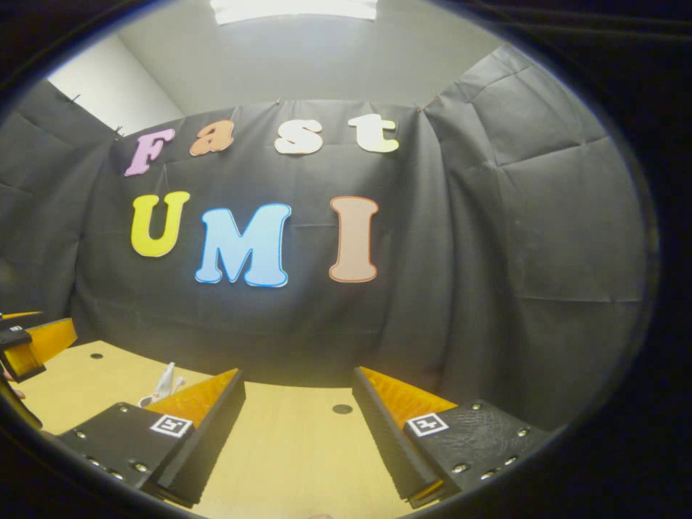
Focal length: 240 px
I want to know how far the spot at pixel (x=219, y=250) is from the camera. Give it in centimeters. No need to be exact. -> Somewhere near 79 centimeters.
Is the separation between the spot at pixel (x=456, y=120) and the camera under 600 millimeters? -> nope
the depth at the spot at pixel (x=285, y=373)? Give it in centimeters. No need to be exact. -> About 74 centimeters.
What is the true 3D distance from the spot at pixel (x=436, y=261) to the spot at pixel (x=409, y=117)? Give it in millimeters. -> About 914 millimeters, straight-line.
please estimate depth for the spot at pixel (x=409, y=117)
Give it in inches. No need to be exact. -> I'd estimate 41 inches.
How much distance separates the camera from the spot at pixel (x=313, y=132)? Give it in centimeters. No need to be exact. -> 96 centimeters or so.
